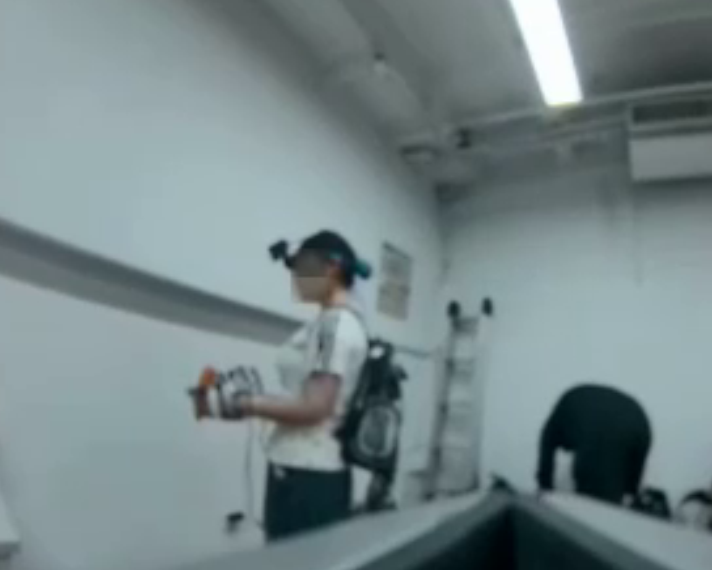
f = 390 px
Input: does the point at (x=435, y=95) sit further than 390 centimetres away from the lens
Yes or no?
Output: No
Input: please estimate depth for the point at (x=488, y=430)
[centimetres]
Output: Around 296.2 centimetres
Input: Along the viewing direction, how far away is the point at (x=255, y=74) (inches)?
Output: Around 84.6 inches
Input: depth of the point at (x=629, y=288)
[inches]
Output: Around 99.3 inches
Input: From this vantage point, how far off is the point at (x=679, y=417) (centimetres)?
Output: Around 206.0 centimetres
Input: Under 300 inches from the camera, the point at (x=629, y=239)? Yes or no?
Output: Yes
